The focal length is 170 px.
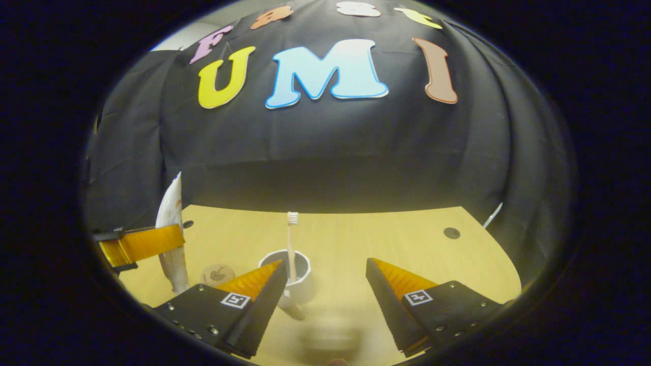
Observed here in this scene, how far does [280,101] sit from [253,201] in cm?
39.2

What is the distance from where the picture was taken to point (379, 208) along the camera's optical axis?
508 millimetres

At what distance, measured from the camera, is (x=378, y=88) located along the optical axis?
1.175 feet

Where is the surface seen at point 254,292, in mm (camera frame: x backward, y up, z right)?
(-81, -80, -49)

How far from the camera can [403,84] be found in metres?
0.343

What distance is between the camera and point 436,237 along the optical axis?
34.6 centimetres

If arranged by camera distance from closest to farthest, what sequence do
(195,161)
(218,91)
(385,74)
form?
(385,74)
(218,91)
(195,161)

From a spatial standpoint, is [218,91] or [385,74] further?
[218,91]

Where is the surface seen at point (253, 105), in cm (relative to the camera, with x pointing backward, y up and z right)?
(-42.9, 29.9, -23.8)

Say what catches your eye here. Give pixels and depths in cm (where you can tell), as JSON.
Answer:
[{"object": "desktop", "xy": [407, 244], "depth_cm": 34.7}, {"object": "cup", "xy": [299, 274]}, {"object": "coaster", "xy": [217, 274], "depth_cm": 26.0}, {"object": "toothbrush", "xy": [291, 244]}]

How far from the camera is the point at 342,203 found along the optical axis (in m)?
0.510

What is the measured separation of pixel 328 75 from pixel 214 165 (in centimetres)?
52.6

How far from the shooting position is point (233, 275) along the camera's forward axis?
0.268m

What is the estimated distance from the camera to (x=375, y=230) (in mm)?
417

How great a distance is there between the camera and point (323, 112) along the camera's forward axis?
408mm

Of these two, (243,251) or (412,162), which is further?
(412,162)

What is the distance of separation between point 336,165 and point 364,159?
0.275ft

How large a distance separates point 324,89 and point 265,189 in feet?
1.315
